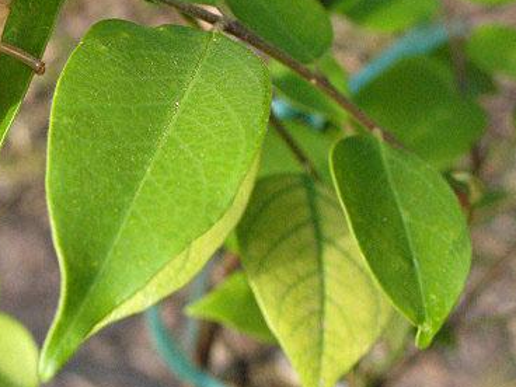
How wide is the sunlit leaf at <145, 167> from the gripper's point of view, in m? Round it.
roughly 0.02 m

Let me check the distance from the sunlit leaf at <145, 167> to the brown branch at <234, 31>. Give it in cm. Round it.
roughly 3 cm

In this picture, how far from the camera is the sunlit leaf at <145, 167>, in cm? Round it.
roughly 13 cm

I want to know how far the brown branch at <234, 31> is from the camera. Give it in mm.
roughly 150 mm

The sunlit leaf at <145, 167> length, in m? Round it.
roughly 0.04 m

